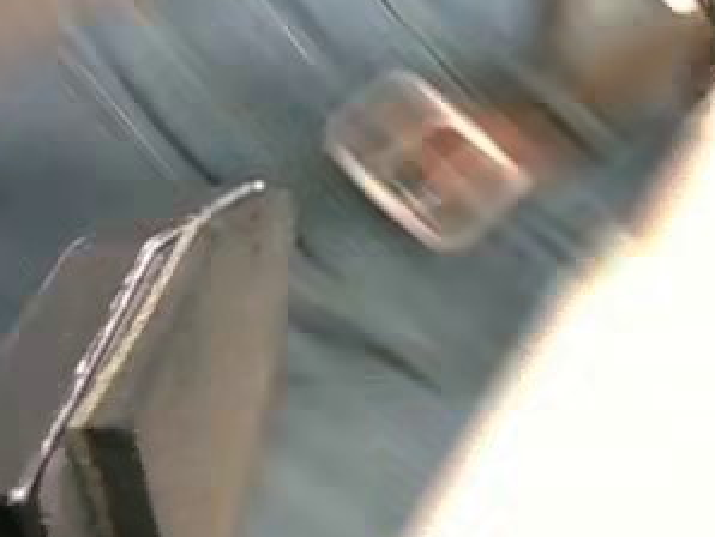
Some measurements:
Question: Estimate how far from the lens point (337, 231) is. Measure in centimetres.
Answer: I'd estimate 31.3 cm.

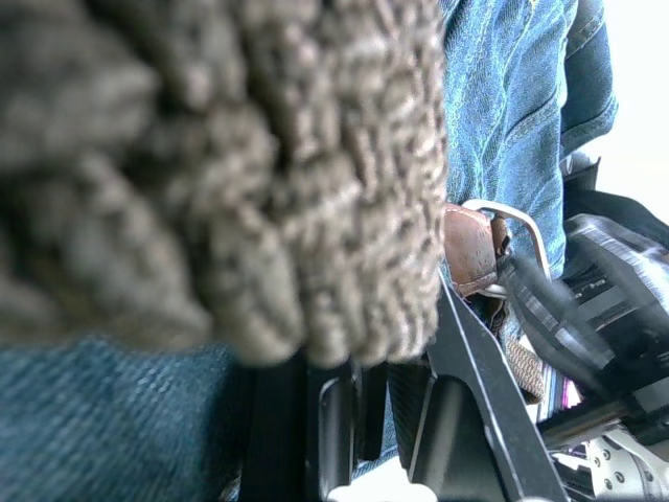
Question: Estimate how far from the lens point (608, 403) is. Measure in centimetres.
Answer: I'd estimate 13.5 cm.

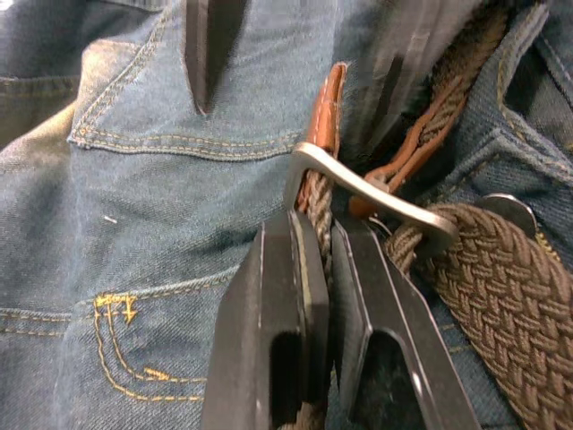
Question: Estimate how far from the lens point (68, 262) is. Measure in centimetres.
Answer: I'd estimate 14.6 cm.

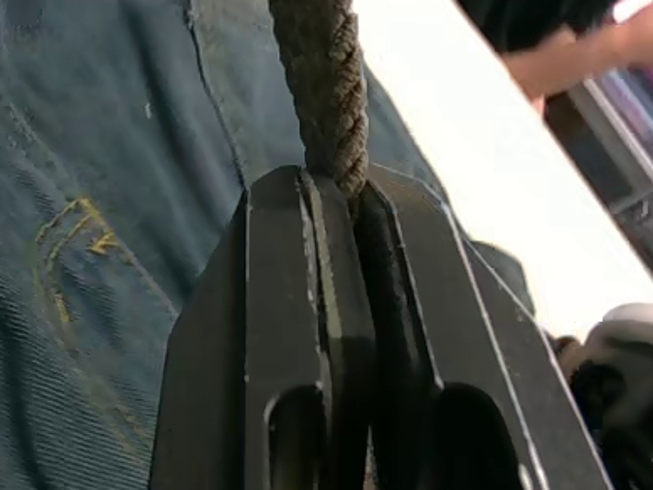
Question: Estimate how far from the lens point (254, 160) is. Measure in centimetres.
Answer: I'd estimate 22.8 cm.

